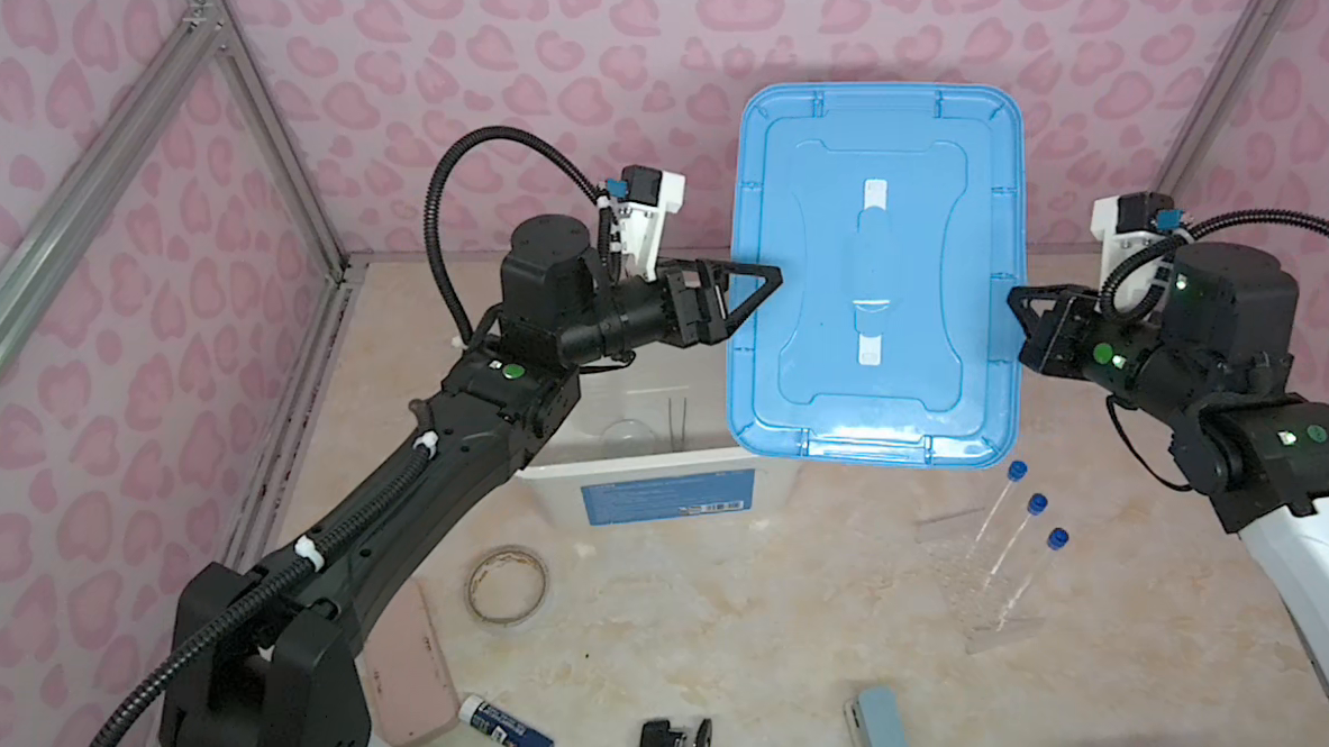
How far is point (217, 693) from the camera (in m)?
0.46
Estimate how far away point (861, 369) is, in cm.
72.7
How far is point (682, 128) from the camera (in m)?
1.10
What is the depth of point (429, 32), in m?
1.00
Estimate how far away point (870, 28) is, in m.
1.00
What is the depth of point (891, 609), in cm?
89.9
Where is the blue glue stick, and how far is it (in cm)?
(474, 710), 81.1 cm
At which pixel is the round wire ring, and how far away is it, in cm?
(507, 584), 92.1 cm
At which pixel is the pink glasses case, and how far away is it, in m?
(407, 665), 0.835 m
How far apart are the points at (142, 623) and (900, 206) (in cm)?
85.5
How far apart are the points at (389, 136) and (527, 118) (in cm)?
18.9
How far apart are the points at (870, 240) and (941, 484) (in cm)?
40.3
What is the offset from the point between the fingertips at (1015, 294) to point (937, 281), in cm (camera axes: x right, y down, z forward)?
-6.4, -1.2, 0.8
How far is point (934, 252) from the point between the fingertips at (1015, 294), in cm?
7.7
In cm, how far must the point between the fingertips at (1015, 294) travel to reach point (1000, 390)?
8.3
